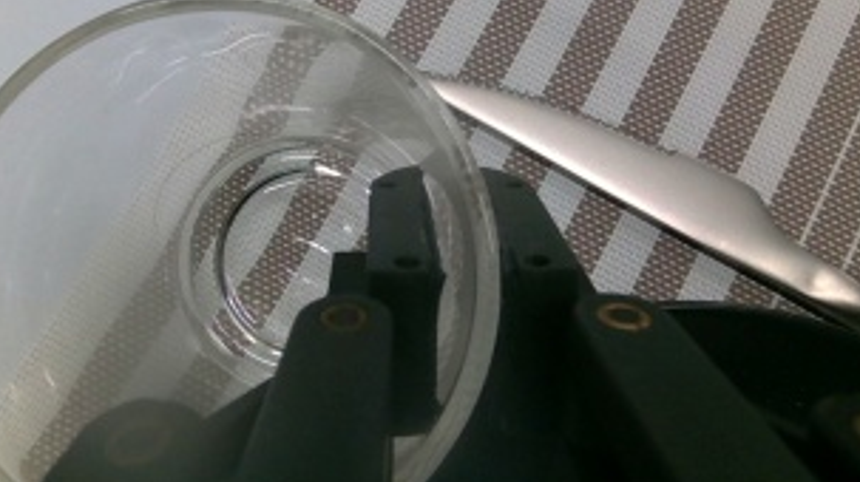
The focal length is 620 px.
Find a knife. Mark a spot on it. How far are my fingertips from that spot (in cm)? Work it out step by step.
Where the fingertips would meet: at (439, 216), depth ≈ 11.2 cm
Knife: at (674, 194), depth ≈ 16.4 cm
Ahead = object depth - fingertip depth = 16.4 - 11.2 = 5.2 cm
Right of the fingertips ≈ 6.7 cm
Down from the fingertips ≈ -0.3 cm
Straight-line distance = √(ahead² + right² + down²) = √(5.2² + 6.7² + (-0.3)²) = 8.5 cm
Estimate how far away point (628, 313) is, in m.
0.074
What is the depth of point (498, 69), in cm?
17.2
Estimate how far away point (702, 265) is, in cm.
16.5
